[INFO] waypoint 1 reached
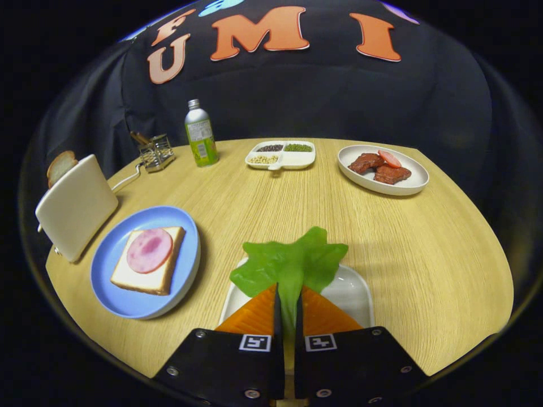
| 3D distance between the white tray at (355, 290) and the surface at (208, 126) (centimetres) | 45.2 |
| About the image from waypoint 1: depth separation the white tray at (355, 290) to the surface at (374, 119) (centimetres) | 33.6 |
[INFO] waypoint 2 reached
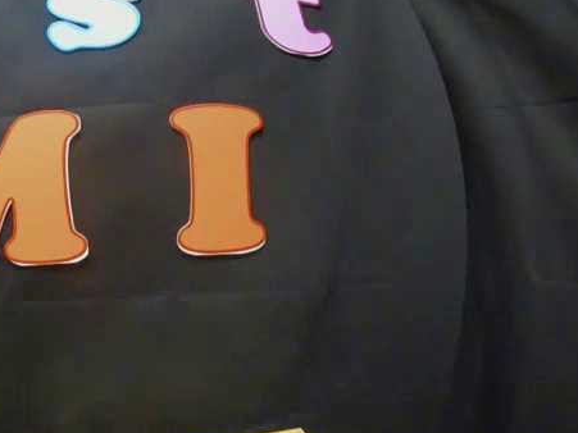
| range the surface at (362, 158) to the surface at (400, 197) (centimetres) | 11.3 |
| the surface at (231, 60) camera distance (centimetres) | 75.2 |
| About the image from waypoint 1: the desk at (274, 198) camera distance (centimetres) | 29.6 |
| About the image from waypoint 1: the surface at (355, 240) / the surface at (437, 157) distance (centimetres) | 63.6 |
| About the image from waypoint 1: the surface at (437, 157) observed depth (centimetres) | 46.6 |
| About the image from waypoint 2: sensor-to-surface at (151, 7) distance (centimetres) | 71.3 |
